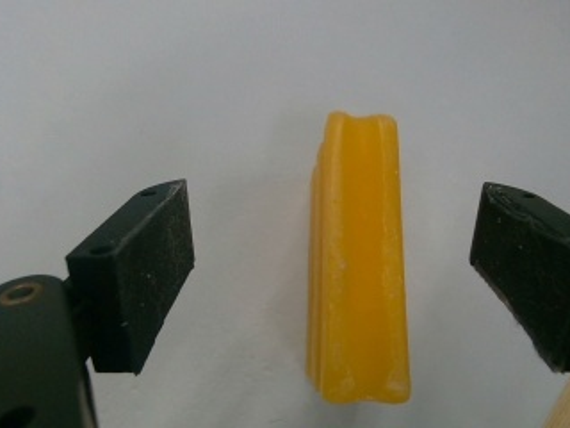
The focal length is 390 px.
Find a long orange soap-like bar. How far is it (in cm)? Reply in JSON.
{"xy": [357, 364], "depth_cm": 13.4}
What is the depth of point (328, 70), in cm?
23.9
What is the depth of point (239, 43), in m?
0.24
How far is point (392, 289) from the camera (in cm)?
13.9
